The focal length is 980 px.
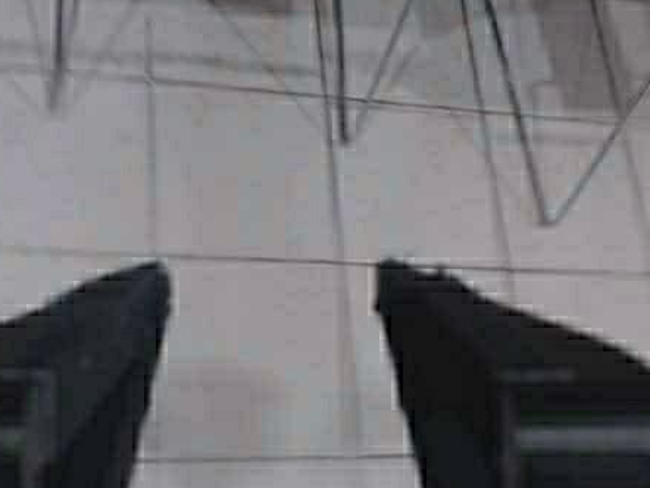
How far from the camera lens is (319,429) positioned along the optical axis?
1.318m

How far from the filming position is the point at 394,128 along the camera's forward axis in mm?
1546

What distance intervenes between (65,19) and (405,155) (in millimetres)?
551

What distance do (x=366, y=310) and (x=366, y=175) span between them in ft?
0.708

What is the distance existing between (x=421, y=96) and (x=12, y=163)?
0.651 metres

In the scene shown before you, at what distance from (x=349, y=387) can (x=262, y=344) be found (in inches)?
5.30

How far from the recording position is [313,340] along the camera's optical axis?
4.503 ft

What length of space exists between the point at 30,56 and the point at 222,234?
375mm

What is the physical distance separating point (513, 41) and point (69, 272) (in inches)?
34.02

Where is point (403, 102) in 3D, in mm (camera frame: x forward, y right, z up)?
(1570, 125, 227)

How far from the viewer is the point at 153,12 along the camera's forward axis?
4.852ft

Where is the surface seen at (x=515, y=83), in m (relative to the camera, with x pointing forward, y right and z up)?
(1.656, 0.319, 0.271)

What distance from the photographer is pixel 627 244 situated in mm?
1596

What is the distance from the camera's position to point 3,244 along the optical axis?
1272mm

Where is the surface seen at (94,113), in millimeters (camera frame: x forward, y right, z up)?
(1387, -328, 186)

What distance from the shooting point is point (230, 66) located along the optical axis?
148.9 centimetres

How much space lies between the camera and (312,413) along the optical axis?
4.348 ft

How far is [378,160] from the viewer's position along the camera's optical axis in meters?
1.514
